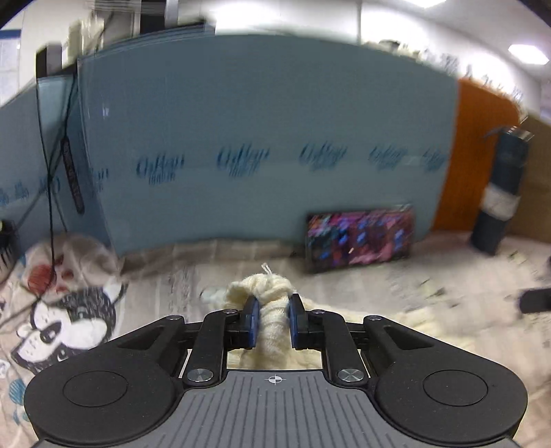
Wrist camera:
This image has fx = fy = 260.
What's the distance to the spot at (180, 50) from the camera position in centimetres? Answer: Measured from the camera, the spot at (180, 50) is 18.2 centimetres away.
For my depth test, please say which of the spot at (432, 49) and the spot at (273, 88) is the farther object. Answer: Given the spot at (432, 49) and the spot at (273, 88), the farther one from the lens is the spot at (432, 49).
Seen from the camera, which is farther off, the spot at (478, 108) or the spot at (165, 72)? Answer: Comparing the spot at (165, 72) and the spot at (478, 108), the more distant object is the spot at (478, 108).
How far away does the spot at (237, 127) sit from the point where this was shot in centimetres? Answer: Judging by eye, the spot at (237, 127) is 23.6 centimetres from the camera.
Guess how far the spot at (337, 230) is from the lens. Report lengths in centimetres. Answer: The estimated depth of the spot at (337, 230) from the camera is 30.7 centimetres.
